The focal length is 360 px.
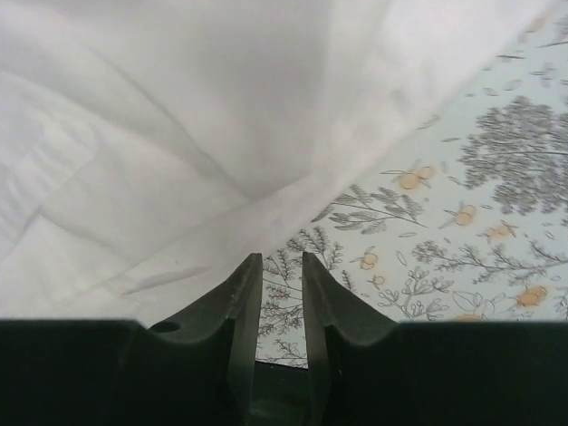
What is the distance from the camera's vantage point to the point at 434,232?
0.237 m

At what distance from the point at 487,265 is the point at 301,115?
0.168m

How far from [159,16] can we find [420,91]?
145 millimetres

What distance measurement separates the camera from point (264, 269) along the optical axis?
0.819 feet

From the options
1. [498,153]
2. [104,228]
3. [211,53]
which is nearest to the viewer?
[211,53]

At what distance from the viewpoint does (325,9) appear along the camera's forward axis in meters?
0.181

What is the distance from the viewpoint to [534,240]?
0.239m

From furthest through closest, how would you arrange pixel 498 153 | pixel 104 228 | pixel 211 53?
pixel 104 228
pixel 498 153
pixel 211 53

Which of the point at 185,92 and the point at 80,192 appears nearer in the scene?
the point at 185,92

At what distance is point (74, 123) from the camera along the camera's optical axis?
206 millimetres

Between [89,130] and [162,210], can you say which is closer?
[89,130]

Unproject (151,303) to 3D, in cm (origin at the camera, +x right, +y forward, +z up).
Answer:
(-9.8, 26.3, -6.7)

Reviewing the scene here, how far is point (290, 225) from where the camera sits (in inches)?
9.23

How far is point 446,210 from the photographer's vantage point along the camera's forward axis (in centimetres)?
23.0

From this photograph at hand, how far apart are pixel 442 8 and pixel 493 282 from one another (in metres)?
0.185

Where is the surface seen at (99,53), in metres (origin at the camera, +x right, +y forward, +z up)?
(-0.099, 0.189, 0.086)

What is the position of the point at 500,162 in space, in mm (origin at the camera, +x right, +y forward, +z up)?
(132, 216, 31)

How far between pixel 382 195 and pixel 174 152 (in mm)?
131

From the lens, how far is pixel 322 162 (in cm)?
21.6

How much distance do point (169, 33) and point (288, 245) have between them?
143 millimetres

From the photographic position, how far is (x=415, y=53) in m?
0.189
